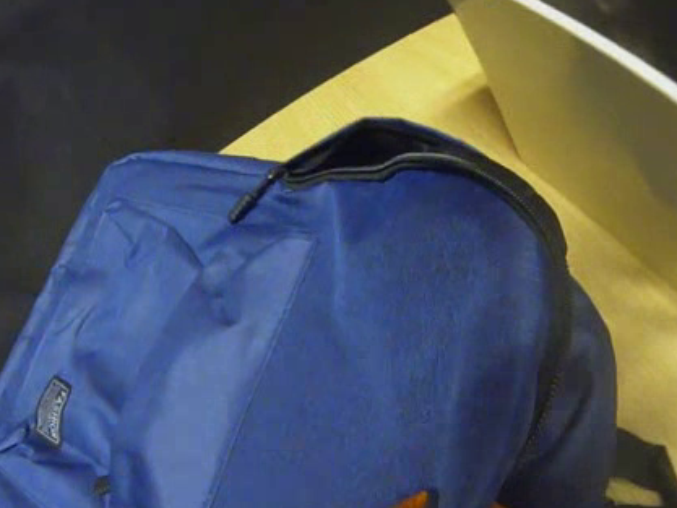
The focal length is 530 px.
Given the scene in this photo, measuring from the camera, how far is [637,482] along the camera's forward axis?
0.618ft

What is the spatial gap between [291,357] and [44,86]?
410mm

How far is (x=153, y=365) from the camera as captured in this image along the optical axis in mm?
275

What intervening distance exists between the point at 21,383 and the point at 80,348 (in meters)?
0.08

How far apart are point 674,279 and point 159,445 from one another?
29.0 cm

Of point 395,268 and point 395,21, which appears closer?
point 395,268

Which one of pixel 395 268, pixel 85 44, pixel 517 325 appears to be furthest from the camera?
pixel 85 44

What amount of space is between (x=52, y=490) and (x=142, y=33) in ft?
1.41

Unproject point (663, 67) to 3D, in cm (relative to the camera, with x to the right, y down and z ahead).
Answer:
(13.8, -9.9, 18.4)

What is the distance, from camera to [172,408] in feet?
0.83

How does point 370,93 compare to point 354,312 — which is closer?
point 354,312

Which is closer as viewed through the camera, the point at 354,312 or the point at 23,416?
the point at 354,312

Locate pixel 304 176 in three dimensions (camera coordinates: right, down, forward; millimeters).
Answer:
(-20, -49, 288)

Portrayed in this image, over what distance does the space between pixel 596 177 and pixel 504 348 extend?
15.3cm

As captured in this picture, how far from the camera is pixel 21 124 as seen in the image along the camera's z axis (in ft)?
1.45

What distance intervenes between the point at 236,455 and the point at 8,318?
1.724ft

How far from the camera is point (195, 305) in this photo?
0.935 ft

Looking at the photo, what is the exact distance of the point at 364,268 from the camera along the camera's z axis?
22.8 cm

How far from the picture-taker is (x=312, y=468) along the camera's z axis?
0.19 m

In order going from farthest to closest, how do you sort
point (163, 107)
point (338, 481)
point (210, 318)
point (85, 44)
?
1. point (163, 107)
2. point (85, 44)
3. point (210, 318)
4. point (338, 481)

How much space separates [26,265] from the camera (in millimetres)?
569

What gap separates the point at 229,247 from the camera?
0.30m

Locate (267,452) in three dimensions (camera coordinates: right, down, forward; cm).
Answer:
(-3.4, 9.7, 21.1)
